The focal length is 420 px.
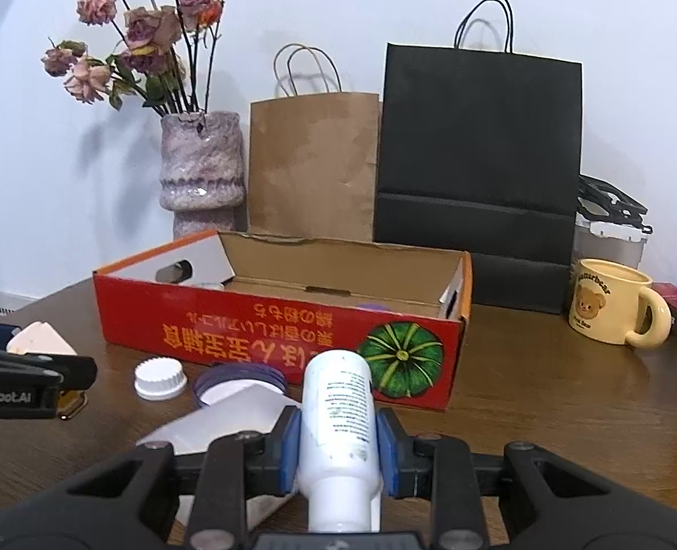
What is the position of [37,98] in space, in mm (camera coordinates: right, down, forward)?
(-725, -453, 770)

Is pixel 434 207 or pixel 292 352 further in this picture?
pixel 434 207

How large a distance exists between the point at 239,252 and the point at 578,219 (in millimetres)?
440

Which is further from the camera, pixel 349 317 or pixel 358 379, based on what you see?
pixel 349 317

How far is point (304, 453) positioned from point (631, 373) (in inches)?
14.74

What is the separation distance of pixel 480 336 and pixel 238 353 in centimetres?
24.3

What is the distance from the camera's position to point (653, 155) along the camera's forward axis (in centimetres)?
49.9

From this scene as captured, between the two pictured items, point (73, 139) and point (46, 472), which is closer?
point (46, 472)

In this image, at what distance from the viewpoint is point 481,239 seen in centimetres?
50.0

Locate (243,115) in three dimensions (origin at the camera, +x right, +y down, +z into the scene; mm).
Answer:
(-158, -270, 662)

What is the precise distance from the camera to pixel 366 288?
0.515m

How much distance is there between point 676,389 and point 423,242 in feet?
1.128

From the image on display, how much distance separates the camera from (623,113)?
499mm

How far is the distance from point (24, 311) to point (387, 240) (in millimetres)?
491

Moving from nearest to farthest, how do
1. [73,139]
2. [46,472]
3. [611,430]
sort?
1. [46,472]
2. [611,430]
3. [73,139]

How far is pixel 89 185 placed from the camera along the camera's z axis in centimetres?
78.7

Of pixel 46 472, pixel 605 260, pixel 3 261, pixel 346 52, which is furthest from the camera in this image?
pixel 3 261

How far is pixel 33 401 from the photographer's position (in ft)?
0.419

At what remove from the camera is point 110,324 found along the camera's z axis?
359 millimetres

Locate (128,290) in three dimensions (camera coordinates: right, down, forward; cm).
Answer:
(-18.1, 1.0, 33.5)

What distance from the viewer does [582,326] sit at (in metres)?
0.424

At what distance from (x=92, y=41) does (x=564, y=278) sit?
982mm

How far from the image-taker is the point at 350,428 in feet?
0.390
